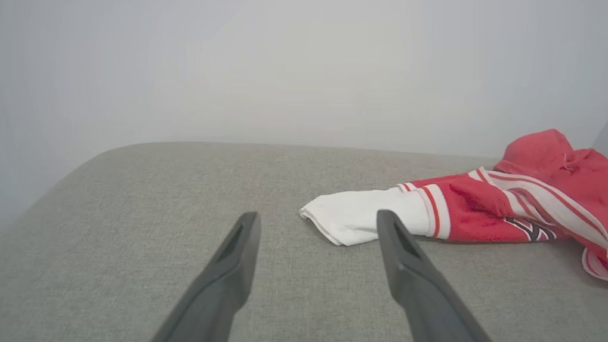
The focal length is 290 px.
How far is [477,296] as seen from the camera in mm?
219

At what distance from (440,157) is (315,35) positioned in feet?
0.883

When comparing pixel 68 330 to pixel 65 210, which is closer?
pixel 68 330

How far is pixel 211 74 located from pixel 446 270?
44.3 cm

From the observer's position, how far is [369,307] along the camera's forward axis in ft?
0.710

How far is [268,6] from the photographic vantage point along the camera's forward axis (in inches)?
17.23

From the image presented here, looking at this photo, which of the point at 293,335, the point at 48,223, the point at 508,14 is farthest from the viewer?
the point at 508,14

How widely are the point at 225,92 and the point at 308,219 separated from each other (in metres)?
0.316

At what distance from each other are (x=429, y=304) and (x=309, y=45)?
468mm

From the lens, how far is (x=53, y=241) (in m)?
0.284

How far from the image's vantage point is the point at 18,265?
0.262 meters

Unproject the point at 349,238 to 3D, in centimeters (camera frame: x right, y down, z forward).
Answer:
(4.1, 6.1, 26.2)

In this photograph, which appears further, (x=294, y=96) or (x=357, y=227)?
(x=294, y=96)

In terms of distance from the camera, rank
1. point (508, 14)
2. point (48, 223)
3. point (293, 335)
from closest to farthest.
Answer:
point (293, 335) < point (48, 223) < point (508, 14)

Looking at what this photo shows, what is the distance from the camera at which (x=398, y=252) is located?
8.0cm

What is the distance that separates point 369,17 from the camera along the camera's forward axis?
0.449m

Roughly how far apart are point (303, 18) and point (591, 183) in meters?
0.428

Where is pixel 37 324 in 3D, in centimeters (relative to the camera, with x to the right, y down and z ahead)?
(-19.7, 11.4, 21.6)

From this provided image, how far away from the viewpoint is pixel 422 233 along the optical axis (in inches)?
10.05

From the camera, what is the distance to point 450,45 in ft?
1.558

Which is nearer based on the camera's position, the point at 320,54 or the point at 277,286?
the point at 277,286

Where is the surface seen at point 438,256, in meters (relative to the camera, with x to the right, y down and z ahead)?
(0.118, 0.076, 0.250)

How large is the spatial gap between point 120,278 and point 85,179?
0.616 feet
